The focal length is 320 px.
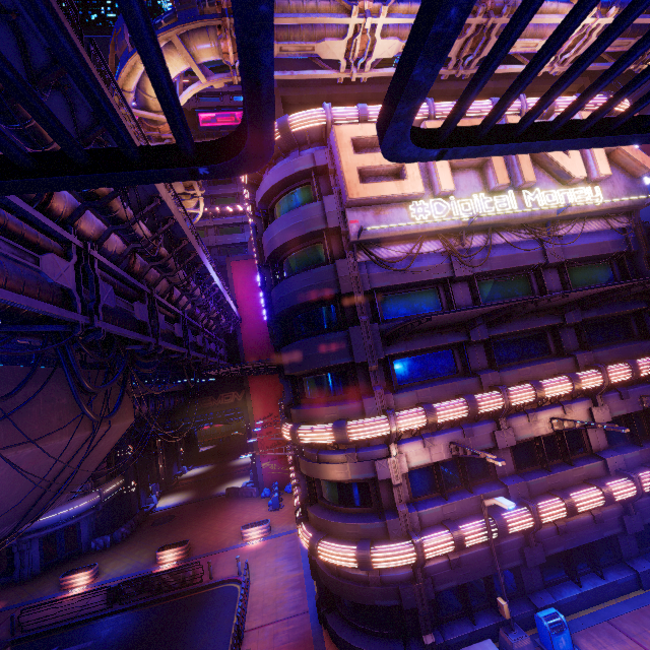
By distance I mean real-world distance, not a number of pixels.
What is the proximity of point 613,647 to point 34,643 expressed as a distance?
27.9m

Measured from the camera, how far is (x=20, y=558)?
25438 millimetres

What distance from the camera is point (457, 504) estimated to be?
43.9 ft

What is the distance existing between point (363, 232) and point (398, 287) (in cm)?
313

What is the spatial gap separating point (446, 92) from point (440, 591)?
2497 cm

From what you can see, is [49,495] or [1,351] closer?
[1,351]

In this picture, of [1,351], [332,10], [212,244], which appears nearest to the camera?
[1,351]

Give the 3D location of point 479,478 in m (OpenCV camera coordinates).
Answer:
(6.86, 6.82, 14.40)

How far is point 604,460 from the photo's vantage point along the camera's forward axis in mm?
14594

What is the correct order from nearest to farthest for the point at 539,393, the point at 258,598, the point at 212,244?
the point at 539,393
the point at 258,598
the point at 212,244

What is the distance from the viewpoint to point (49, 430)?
38.0ft

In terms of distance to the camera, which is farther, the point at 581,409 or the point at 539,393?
the point at 581,409

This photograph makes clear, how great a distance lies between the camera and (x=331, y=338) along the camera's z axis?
1393 centimetres

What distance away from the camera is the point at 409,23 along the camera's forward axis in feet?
43.1

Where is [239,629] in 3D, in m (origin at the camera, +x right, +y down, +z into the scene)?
(-3.94, 13.96, 14.91)

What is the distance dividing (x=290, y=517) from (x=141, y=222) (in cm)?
2559

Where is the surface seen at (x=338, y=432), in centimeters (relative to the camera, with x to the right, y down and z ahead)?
(54, 420, 1275)

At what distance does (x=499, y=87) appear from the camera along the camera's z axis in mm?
19016

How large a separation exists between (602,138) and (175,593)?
89.3 ft

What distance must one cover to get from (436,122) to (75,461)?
22.0m

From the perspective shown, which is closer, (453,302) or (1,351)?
(1,351)

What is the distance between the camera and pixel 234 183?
47844 mm

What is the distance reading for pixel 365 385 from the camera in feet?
45.7
